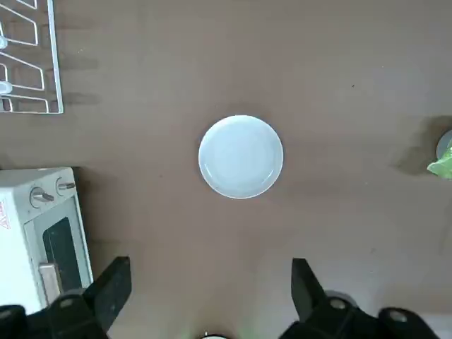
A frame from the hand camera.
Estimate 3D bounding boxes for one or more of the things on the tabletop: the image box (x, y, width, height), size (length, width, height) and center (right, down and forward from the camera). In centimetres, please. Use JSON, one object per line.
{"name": "white plate", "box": [198, 115, 85, 83], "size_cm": [18.1, 17.6, 1.6], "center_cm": [3.1, -2.6, 60.9]}

